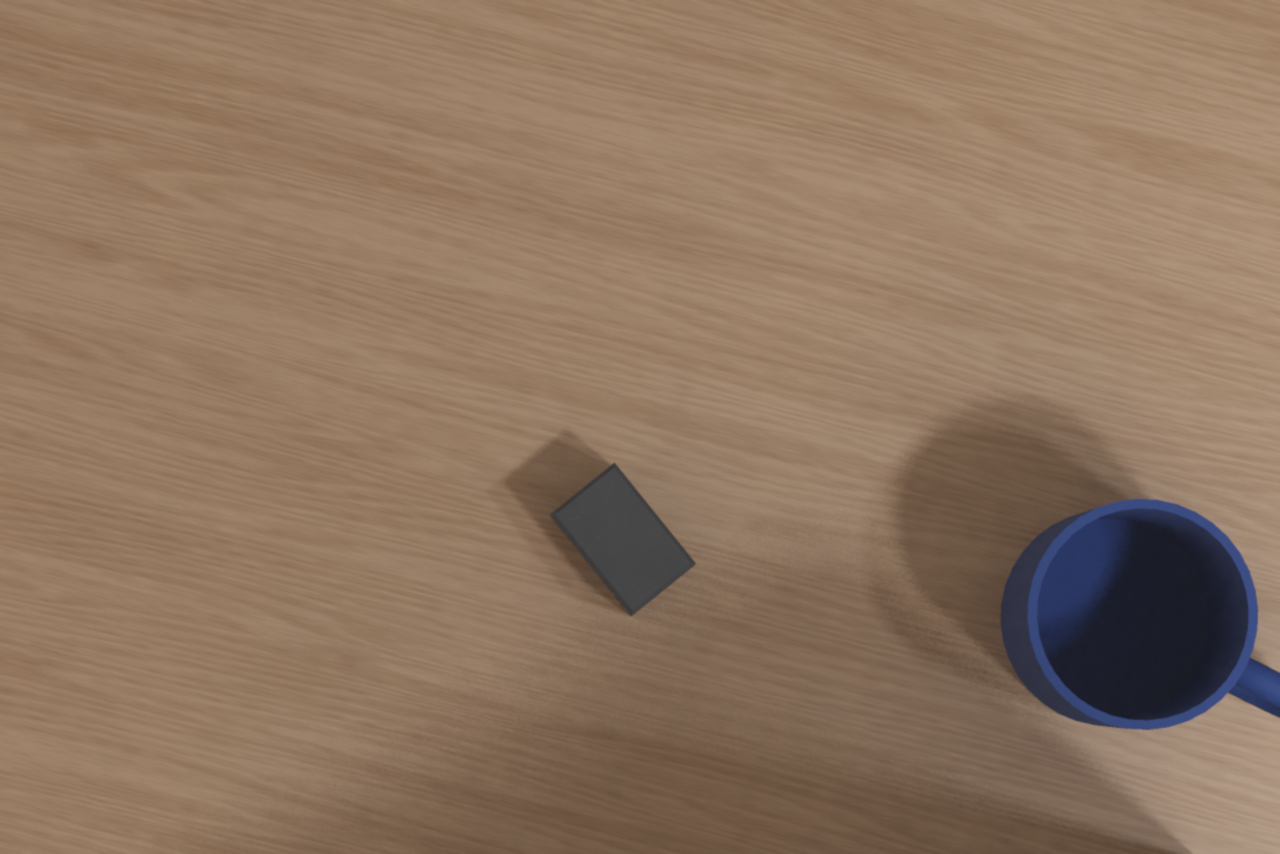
camera to the block at [622, 539] distance pls
I need it in m.
1.4 m.
Does the block at [622, 539] measure less than 0.01 m from side to side?
No.
